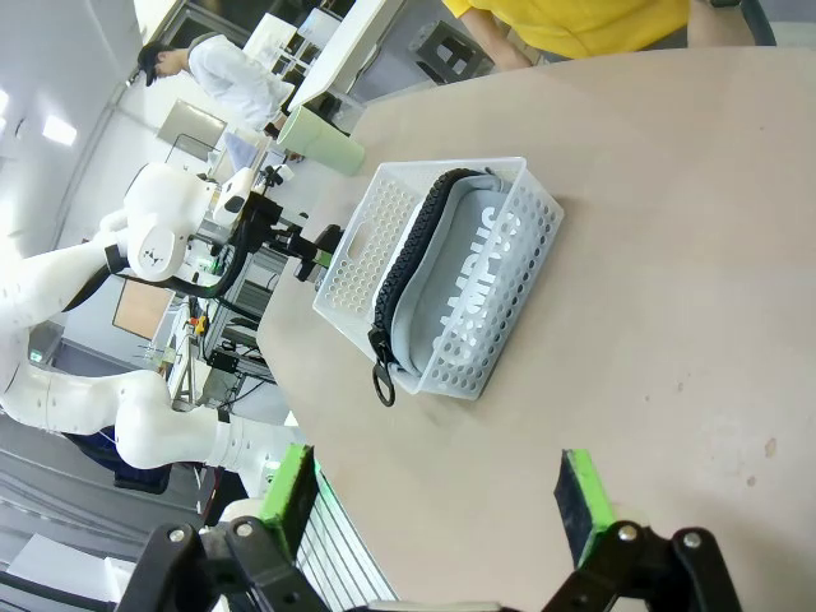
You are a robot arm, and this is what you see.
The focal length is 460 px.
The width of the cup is 7.1 cm.
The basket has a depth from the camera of 37.3 cm.
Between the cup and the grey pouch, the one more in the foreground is the grey pouch.
